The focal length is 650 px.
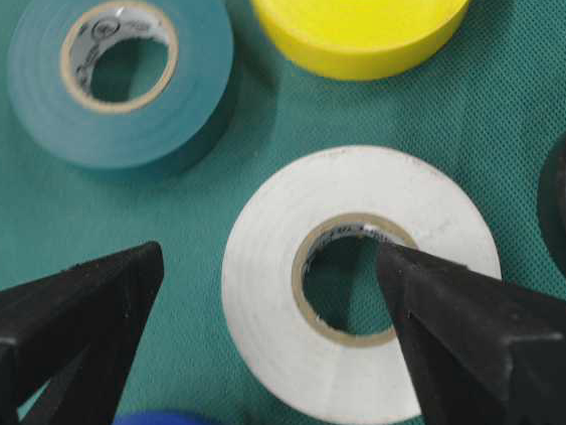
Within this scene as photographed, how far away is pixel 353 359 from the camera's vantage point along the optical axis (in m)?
0.175

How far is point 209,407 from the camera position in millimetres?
192

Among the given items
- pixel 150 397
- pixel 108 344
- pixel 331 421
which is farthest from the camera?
pixel 150 397

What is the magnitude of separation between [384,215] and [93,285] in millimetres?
95

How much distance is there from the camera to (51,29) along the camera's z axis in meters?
0.204

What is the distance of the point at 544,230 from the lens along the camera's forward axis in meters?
0.192

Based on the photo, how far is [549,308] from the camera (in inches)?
3.82

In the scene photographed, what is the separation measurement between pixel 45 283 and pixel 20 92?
108 millimetres

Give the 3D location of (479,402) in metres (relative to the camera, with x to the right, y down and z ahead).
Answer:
(0.036, 0.035, 0.119)

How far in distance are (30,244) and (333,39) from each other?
11.4 centimetres

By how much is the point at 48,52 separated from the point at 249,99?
0.064m

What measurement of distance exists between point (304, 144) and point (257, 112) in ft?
0.061

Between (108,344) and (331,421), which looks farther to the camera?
(331,421)

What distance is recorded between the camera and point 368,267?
0.649 feet

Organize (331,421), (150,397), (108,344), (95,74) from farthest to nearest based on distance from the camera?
1. (95,74)
2. (150,397)
3. (331,421)
4. (108,344)

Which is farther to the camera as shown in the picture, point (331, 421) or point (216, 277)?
point (216, 277)

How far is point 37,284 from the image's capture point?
0.365 feet

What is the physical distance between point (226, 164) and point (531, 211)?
9.4 cm

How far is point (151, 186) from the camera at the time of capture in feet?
0.683

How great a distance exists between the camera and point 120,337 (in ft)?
0.426

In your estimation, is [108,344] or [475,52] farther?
[475,52]

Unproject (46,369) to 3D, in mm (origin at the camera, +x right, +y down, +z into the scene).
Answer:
(-34, 23, 94)

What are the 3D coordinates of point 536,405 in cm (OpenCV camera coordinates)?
(3.0, 2.3, 7.8)
